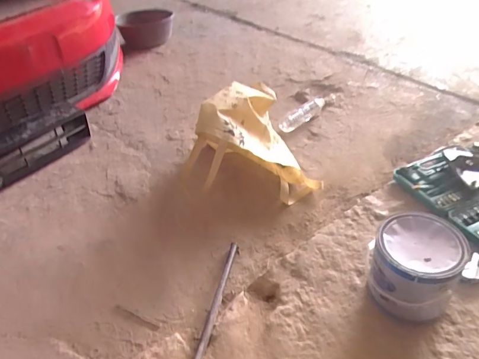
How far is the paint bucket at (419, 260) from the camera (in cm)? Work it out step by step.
Opposite edges: (419, 211), (419, 321)
True span ≈ 21.7 cm
Span in the image = 321 - 211 = 110 px
Focal length ≈ 360 px
Distance = focal length · true span / span in the image = 360 · 21.7 / 110 = 71.0 cm
